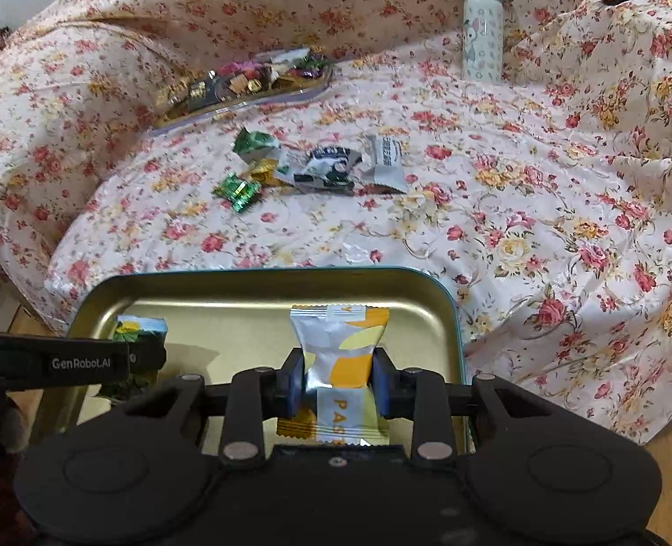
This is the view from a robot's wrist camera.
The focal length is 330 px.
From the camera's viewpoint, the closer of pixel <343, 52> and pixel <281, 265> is pixel <281, 265>.
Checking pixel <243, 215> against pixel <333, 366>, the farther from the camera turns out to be pixel <243, 215>.
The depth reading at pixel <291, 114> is 0.41 meters.
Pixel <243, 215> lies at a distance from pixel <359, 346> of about 0.20 meters.
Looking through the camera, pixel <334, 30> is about 0.48 meters away.
